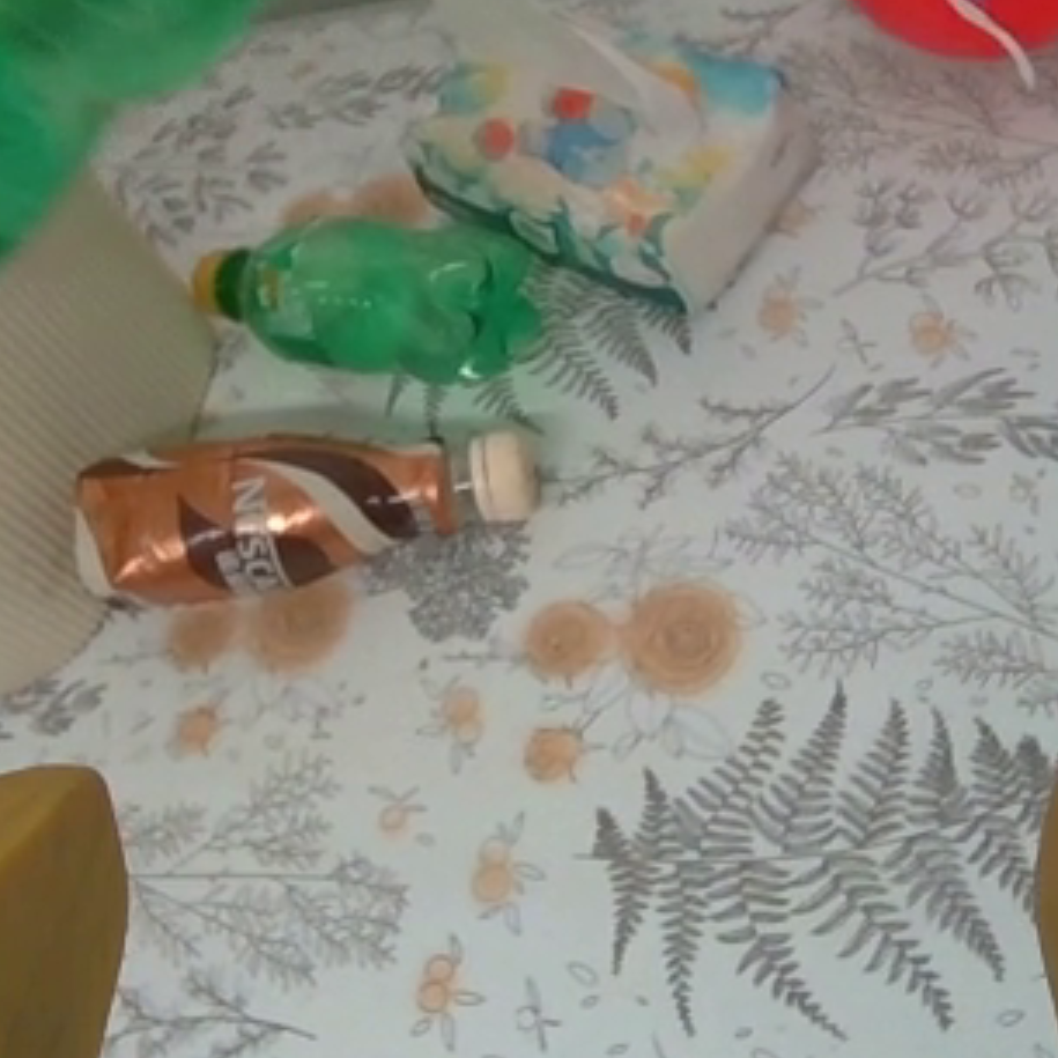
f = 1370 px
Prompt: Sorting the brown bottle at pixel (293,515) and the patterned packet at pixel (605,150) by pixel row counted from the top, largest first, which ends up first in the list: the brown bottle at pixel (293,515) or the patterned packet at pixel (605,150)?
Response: The brown bottle.

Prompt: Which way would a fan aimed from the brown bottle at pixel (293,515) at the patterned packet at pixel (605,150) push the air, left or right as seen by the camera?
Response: Right.

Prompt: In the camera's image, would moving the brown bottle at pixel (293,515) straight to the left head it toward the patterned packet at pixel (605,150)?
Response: No.

